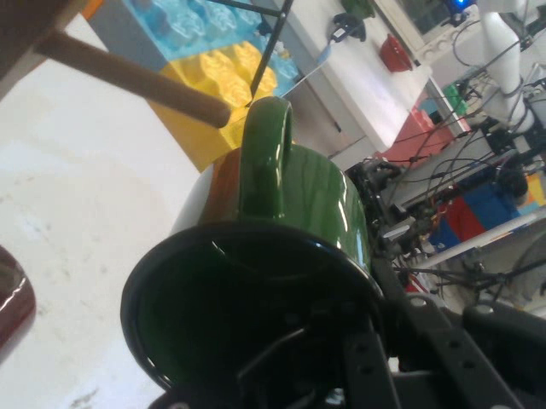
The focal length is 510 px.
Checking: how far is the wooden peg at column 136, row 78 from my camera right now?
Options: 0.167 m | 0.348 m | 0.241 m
0.167 m
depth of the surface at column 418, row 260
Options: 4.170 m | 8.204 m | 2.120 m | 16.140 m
2.120 m
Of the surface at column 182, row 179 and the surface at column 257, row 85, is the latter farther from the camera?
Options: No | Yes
Yes
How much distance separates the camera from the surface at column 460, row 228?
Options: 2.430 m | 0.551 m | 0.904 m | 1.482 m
2.430 m
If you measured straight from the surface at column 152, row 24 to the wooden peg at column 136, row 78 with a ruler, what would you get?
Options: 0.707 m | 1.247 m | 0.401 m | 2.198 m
0.707 m
